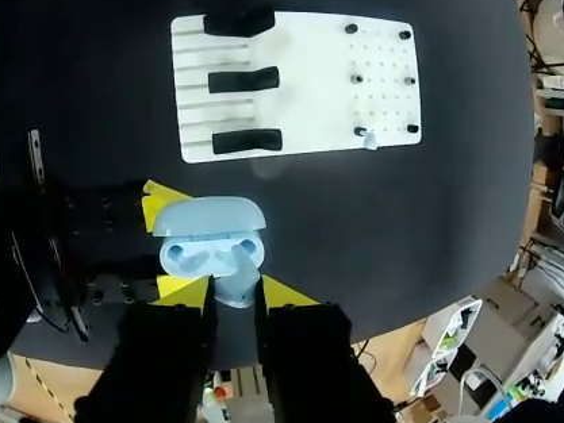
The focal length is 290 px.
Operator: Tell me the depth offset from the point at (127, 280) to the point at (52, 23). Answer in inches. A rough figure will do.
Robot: The distance from the camera to the point at (52, 23) exceeds that to the point at (127, 280) by 2 inches.
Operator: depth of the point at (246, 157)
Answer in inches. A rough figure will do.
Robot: Measured from the camera, the point at (246, 157) is 12 inches away.
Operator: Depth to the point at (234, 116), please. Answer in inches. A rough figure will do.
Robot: The point at (234, 116) is at a depth of 11 inches.
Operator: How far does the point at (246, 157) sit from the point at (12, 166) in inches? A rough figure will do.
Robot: The Euclidean distance from the point at (12, 166) to the point at (246, 157) measures 12 inches.
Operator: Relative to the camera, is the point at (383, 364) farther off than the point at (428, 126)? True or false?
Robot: True
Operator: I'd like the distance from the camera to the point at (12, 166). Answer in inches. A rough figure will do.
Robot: Relative to the camera, the point at (12, 166) sits at a depth of 9 inches.
